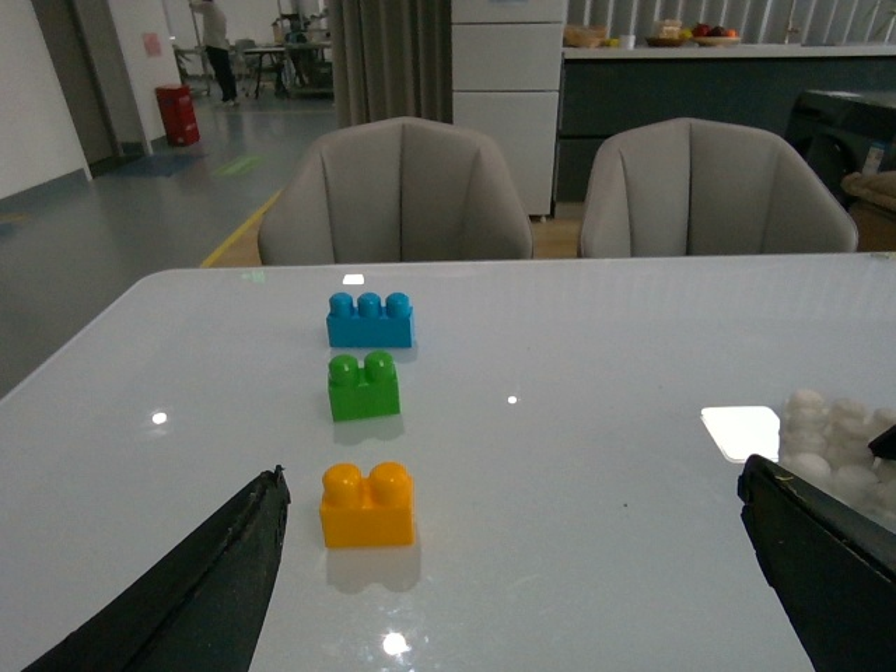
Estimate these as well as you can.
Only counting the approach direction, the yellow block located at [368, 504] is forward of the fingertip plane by 19.6 cm.
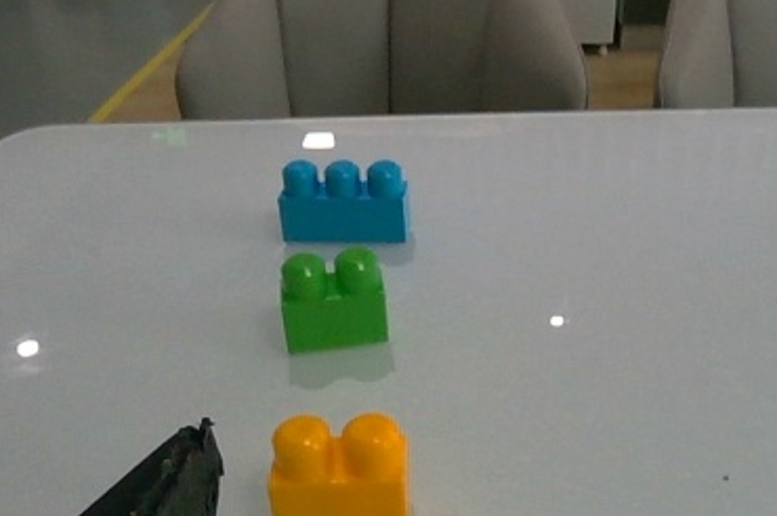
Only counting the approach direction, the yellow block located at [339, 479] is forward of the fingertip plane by 19.6 cm.
